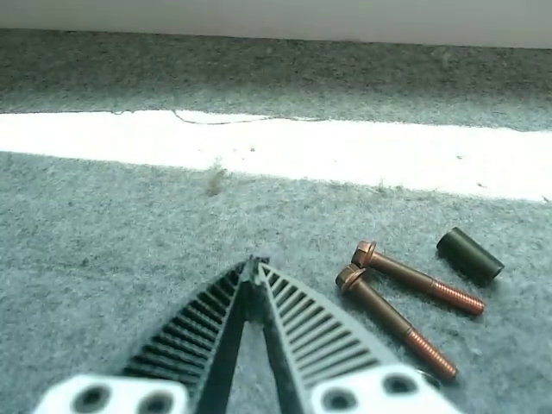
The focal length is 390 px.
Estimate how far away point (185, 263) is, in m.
0.24
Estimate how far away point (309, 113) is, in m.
0.34
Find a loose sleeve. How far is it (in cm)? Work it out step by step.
Location: (470, 254)
Opposite edges: (459, 270), (479, 244)
Size in pixels = √((479 - 459)² + (270 - 244)²) = 33 px
True size ≈ 1.9 cm
Distance = focal length × true size / size in pixels = 390 × 1.9 / 33 = 22.5 cm
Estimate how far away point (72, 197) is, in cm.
27.4
